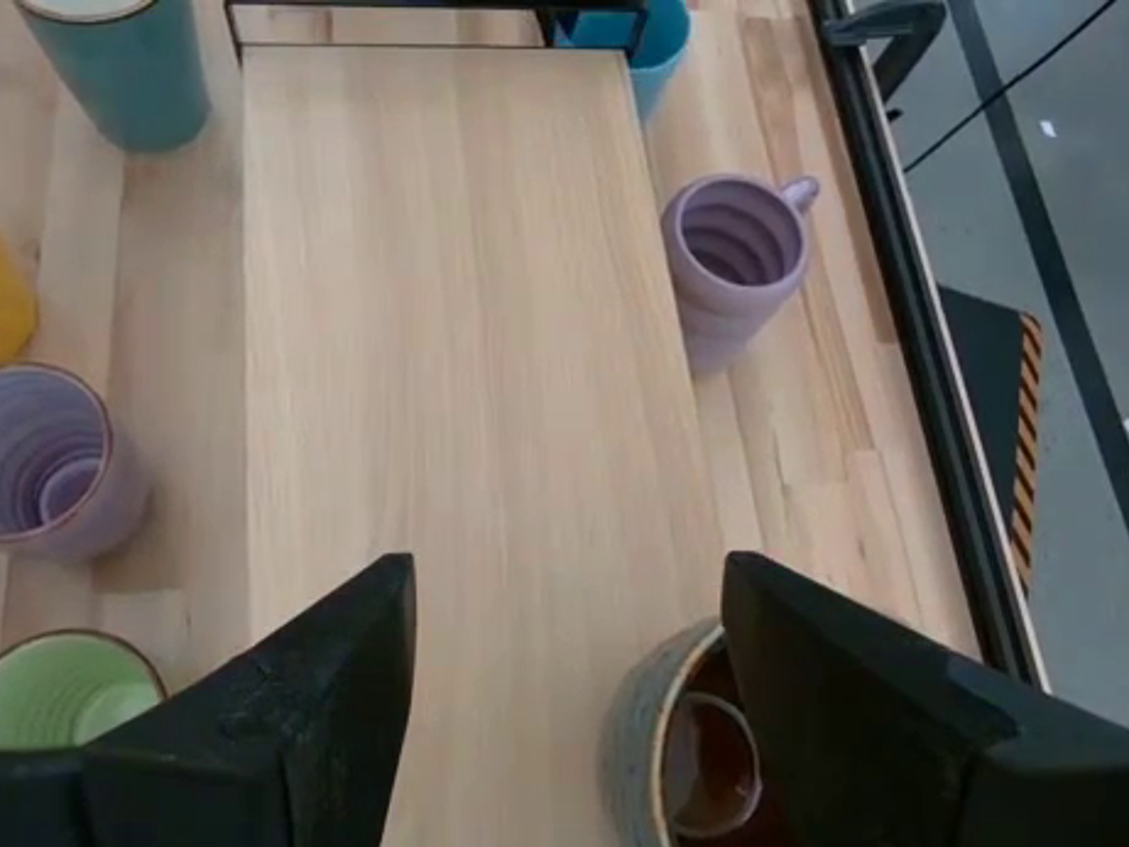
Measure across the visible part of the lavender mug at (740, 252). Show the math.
Physical span ≈ 10.1 cm
Endpoints: (740, 177), (740, 351)
Span in pixels = 351 − 177 = 174 px
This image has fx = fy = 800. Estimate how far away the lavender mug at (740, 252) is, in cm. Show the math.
Depth = focal length × physical span ÷ span in pixels = 800 × 10.1 ÷ 174 = 46.4 cm
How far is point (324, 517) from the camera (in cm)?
32.0
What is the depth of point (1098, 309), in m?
1.662
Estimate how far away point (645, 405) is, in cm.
35.3
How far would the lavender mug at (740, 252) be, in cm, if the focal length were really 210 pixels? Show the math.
Depth = focal length × physical span ÷ span in pixels = 210 × 10.1 ÷ 174 = 12.2 cm
